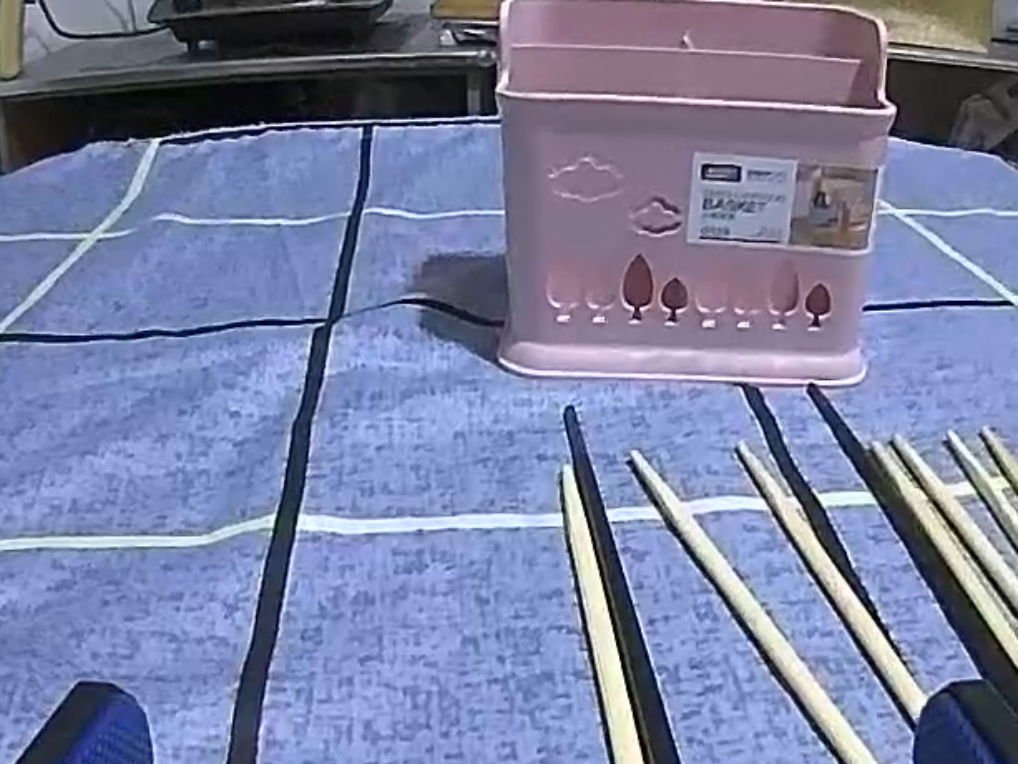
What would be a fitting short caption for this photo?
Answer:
Pink basket and wooden chopsticks
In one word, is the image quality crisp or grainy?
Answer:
Grainy
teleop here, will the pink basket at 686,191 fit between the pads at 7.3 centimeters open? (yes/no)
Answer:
no
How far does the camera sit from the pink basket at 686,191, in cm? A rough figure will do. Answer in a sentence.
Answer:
The depth is 36 centimeters.
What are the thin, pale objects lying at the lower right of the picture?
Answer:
They are light-coloured wooden sticks that look like chopsticks.
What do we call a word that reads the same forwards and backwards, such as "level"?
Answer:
It is called a palindrome.
